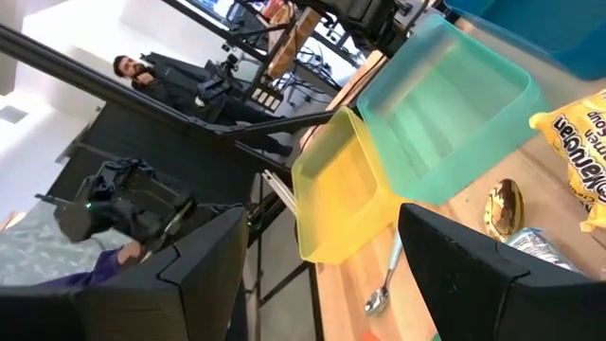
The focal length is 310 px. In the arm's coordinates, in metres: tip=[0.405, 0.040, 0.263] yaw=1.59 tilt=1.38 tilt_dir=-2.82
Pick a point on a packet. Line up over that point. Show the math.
Packet: at (571, 126)
Going straight down, the gripper lands: right of the image
Error right in the image ≈ 0.070 m (measured in the arm's xy plane; from this camera angle, the point appears left of the landing spot)
Error up in the image ≈ 0.155 m
Image right, in the arm's axes = (cos(yaw), sin(yaw)) = (cos(1.59), sin(1.59)) = (-0.019, 1.000)
Image up, in the arm's axes = (-sin(yaw), cos(yaw)) = (-1.000, -0.019)
Move = error right * image right + error up * image up = 0.070 * (-0.019, 1.000) + 0.155 * (-1.000, -0.019) = (-0.156, 0.067) m
Goal = tip + move = (0.405, 0.040) + (-0.156, 0.067) = (0.249, 0.107) m
Length of the move = sqrt((-0.156)^2 + 0.067^2) = 0.170 m
Lined up before the move (within 0.02 m)? 0.170 >= 0.02, so no
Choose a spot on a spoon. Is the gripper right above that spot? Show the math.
Spoon: at (377, 301)
Going straight down, the gripper lands: right of the image
Error right in the image ≈ -0.222 m
Error up in the image ≈ 0.125 m
Image right, in the arm's axes = (cos(yaw), sin(yaw)) = (cos(1.59), sin(1.59)) = (-0.019, 1.000)
Image up, in the arm's axes = (-sin(yaw), cos(yaw)) = (-1.000, -0.019)
Move = error right * image right + error up * image up = -0.222 * (-0.019, 1.000) + 0.125 * (-1.000, -0.019) = (-0.121, -0.224) m
Goal = tip + move = (0.405, 0.040) + (-0.121, -0.224) = (0.284, -0.184) m
Length of the move = sqrt((-0.121)^2 + (-0.224)^2) = 0.255 m
Lined up (within 0.02 m)? 0.255 >= 0.02, so no
